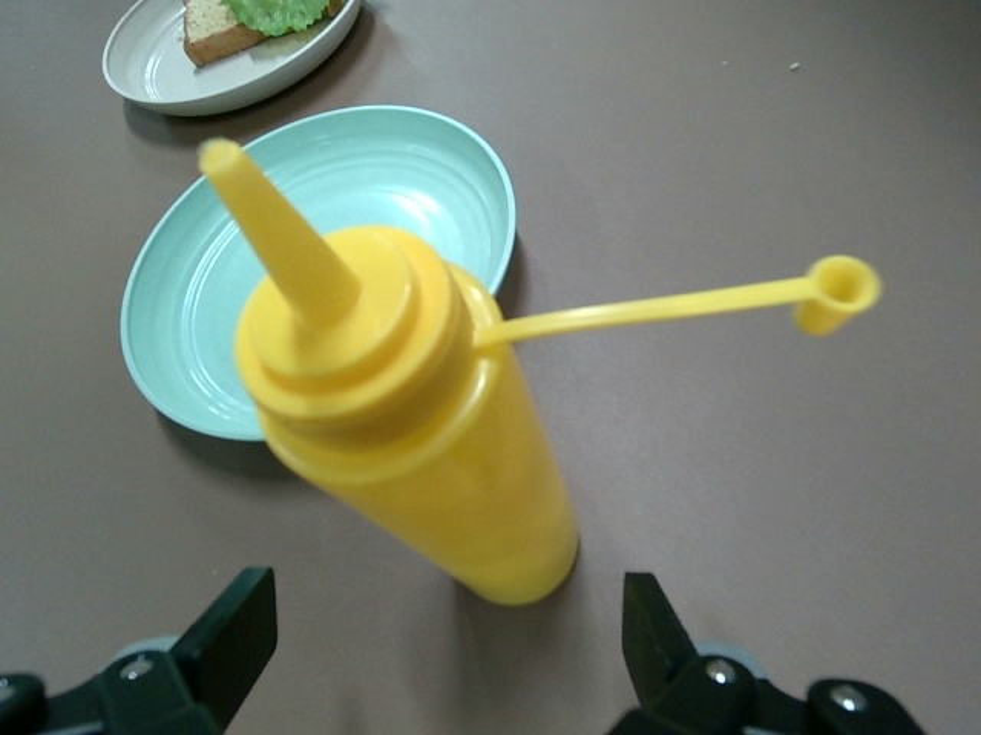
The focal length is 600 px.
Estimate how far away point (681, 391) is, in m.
0.24
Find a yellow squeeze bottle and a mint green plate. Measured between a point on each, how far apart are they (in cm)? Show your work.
Yellow squeeze bottle: pixel (403, 420), depth ~ 8.9 cm
Mint green plate: pixel (403, 167), depth ~ 32.3 cm
Offset in the image plane ~ 12.4 cm
Depth offset = 32.3 - 8.9 = 23.4 cm
Straight-line distance = sqrt(offset in the image plane**2 + depth offset**2) = sqrt(12.4**2 + 23.4**2) = 26.5 cm
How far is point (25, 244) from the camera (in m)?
0.38
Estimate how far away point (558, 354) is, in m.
0.26
